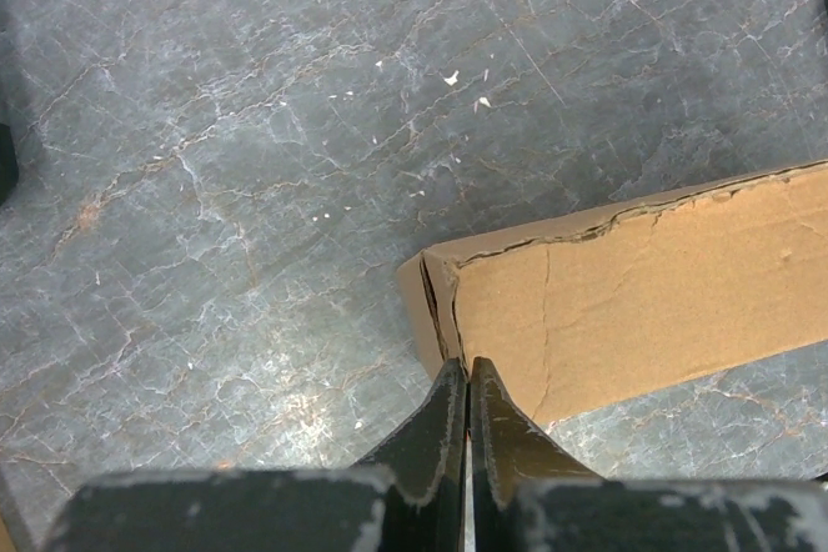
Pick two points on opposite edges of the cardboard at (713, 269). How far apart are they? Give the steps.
True span ~ 6.2 cm
Edge pixels: (695, 187), (735, 365)
Span in the image = sqrt((735 - 695)**2 + (365 - 187)**2) = 182 px
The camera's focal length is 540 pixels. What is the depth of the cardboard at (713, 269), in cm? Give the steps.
Depth = focal length * true span / span in the image = 540 * 6.2 / 182 = 18.4 cm
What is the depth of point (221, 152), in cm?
32.2
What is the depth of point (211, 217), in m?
0.323
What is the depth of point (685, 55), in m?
0.372
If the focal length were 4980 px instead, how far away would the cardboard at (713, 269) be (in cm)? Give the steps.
Depth = focal length * true span / span in the image = 4980 * 6.2 / 182 = 169.6 cm
